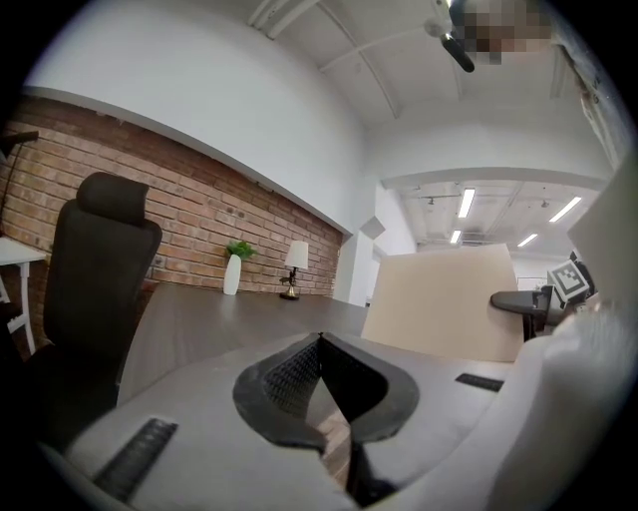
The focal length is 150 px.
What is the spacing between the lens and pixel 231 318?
422mm

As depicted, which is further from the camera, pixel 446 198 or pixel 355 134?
pixel 446 198

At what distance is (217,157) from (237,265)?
0.600 metres

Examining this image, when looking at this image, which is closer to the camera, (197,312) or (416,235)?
(197,312)

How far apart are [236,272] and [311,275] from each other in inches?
27.99

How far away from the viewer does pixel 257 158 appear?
0.748 metres

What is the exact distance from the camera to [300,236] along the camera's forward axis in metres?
1.212

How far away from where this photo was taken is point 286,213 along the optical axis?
109.5 centimetres

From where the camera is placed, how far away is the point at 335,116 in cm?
129.2

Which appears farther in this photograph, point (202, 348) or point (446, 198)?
point (446, 198)

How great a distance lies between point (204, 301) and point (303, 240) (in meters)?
0.868

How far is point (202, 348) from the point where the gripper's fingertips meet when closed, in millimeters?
296

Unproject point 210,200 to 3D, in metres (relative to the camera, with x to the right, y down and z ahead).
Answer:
(-0.601, -0.308, 0.693)

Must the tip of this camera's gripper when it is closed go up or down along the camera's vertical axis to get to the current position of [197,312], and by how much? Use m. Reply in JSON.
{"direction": "down", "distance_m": 0.124}

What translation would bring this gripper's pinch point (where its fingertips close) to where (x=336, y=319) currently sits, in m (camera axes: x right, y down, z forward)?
(0.068, 0.247, 0.562)

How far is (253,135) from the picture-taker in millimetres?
706

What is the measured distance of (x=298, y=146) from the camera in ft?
3.179

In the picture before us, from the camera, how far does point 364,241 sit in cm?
167.0

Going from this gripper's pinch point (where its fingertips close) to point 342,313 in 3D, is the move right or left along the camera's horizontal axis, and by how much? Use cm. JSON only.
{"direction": "right", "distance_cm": 11.7}

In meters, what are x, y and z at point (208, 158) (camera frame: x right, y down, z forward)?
(-0.626, -0.552, 0.643)

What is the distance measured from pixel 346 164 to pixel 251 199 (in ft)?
3.650

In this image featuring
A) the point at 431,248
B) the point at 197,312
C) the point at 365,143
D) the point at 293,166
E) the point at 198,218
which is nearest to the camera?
the point at 197,312

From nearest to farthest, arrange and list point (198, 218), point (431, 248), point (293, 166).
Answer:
point (198, 218) < point (293, 166) < point (431, 248)

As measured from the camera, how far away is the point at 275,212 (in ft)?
3.359

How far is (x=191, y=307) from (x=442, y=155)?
2291 millimetres

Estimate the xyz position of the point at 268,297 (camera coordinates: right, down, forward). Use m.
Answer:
(-0.311, 0.253, 0.865)

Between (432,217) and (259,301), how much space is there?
509.8 cm
